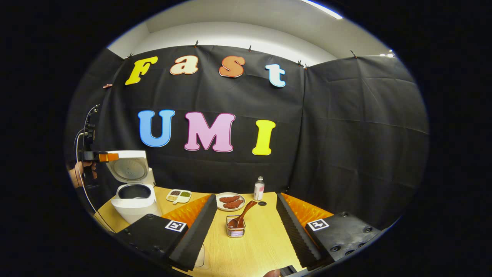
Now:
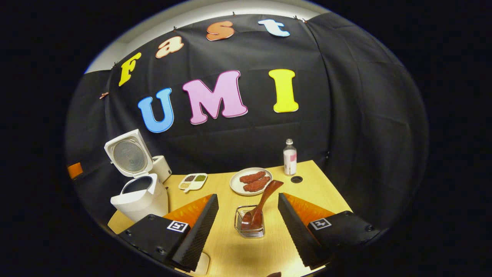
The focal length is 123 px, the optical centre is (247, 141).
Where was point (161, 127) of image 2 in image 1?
[155, 143]
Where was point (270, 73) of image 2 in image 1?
[257, 122]
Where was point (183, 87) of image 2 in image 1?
[186, 115]
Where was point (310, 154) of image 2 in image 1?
[273, 187]
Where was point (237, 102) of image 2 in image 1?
[226, 141]
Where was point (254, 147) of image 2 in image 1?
[230, 177]
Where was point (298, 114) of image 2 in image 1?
[270, 157]
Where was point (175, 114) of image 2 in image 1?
[172, 135]
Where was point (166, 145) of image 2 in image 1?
[155, 159]
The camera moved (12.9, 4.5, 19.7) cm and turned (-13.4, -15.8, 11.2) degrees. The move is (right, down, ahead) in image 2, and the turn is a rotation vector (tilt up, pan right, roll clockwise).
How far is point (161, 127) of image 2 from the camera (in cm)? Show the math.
In image 1: (155, 143)
Lens distortion: too large to triangulate
Depth by eye ≈ 68.6 cm
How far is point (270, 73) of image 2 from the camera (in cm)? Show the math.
In image 1: (257, 122)
Lens distortion: too large to triangulate
Depth by eye ≈ 60.1 cm
